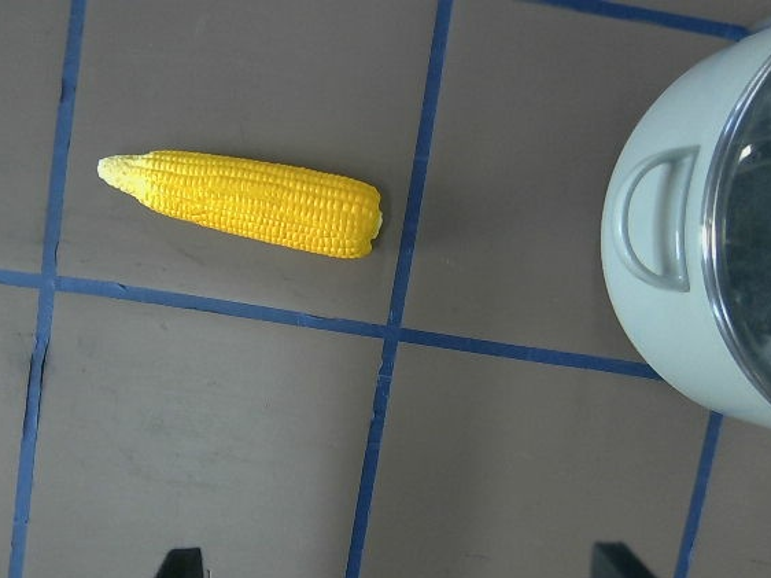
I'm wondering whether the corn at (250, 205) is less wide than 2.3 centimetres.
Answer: no
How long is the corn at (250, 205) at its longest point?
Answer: around 18.4 centimetres
